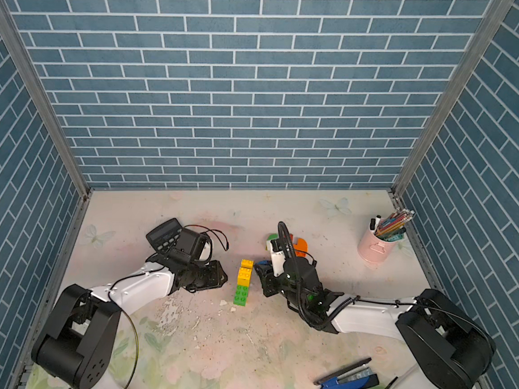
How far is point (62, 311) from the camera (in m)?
0.48
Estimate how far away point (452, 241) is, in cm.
98.6
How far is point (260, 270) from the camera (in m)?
0.89
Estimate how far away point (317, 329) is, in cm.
68.9
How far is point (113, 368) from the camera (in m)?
0.83
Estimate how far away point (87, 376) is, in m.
0.46
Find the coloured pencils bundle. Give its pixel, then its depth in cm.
(390, 228), 97.0 cm
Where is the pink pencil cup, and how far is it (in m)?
(375, 249), 0.983 m
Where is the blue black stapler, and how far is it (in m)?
(348, 380), 0.801 m
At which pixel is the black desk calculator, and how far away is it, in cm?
(156, 238), 105.8 cm
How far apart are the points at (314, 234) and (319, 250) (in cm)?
6.6
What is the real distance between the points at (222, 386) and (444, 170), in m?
0.90
